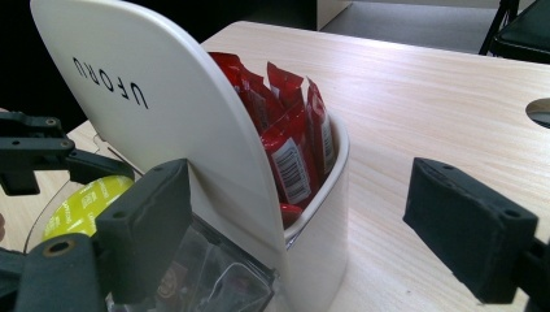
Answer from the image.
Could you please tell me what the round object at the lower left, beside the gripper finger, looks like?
A yellow-green patterned round object
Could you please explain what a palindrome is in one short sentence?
A palindrome is a word or phrase that reads the same forwards and backwards.
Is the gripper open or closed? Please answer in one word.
Open
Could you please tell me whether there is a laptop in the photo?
No, there isn't.
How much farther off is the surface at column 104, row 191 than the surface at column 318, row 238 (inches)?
0.9
